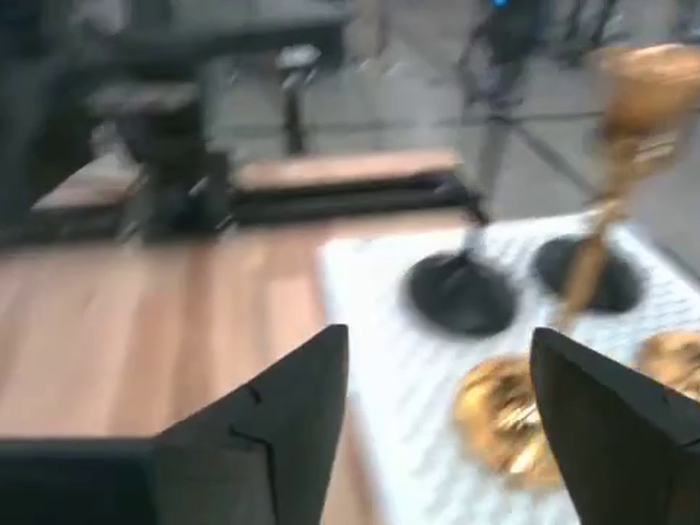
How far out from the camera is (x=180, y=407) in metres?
0.40

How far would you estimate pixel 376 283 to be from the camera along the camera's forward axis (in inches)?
11.33

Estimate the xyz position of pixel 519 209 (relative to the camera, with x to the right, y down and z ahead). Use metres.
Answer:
(0.801, -0.251, 2.177)

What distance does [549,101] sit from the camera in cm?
327.0

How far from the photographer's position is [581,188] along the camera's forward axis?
232.5 centimetres

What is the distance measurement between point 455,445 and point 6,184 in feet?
0.75

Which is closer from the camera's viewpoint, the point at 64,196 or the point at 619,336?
the point at 619,336

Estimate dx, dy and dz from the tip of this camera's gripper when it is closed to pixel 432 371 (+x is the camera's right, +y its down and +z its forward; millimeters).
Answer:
(20, 35, 128)

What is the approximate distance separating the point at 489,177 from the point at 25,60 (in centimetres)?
236.3

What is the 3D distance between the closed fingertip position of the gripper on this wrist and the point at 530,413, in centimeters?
11.4

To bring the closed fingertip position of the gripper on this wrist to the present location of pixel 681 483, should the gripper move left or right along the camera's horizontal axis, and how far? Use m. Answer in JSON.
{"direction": "right", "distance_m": 0.018}

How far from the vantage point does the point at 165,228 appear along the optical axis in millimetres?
593

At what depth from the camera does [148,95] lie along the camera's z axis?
0.914 feet

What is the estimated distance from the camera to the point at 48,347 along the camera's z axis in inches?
18.05

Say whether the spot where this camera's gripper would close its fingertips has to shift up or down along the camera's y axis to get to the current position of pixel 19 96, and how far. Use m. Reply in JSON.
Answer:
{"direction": "up", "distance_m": 0.095}

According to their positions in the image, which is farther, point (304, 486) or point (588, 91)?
point (588, 91)

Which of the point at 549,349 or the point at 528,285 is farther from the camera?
the point at 528,285

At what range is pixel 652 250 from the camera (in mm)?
312

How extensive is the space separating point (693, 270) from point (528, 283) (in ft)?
6.50

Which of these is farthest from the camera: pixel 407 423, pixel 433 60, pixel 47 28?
pixel 433 60

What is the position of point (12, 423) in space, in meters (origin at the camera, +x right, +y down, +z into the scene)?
(-0.262, 0.126, 0.396)

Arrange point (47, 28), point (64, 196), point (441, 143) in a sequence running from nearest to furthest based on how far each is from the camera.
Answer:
point (47, 28) → point (64, 196) → point (441, 143)

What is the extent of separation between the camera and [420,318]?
0.852 feet

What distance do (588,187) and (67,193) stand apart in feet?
7.67

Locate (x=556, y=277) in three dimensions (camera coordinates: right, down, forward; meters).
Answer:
(0.124, 0.009, 0.276)

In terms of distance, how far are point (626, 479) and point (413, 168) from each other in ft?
2.23

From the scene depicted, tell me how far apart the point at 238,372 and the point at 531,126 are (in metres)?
2.98
